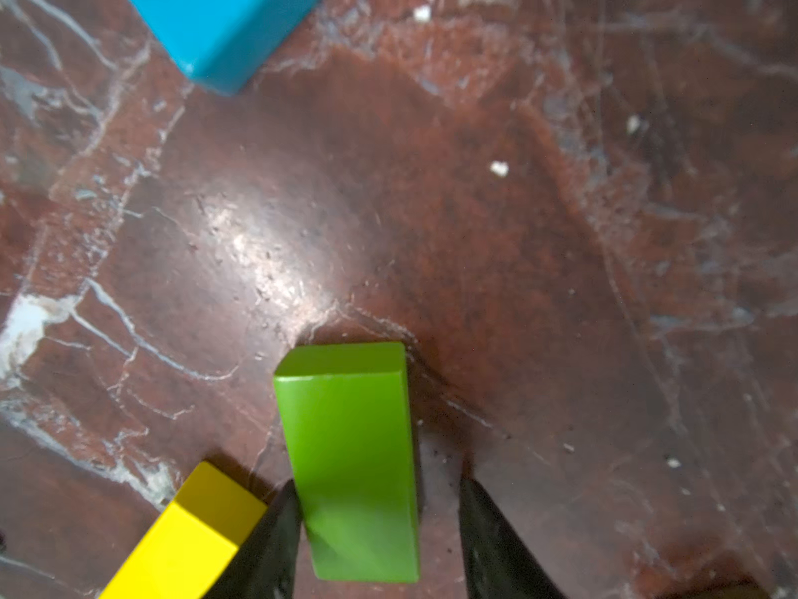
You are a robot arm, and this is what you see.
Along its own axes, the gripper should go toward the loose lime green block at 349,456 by 0.008m left and 0.023m up.
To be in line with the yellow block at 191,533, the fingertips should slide 0.053m left.
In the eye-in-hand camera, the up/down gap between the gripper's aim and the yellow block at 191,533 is 0.007m down.
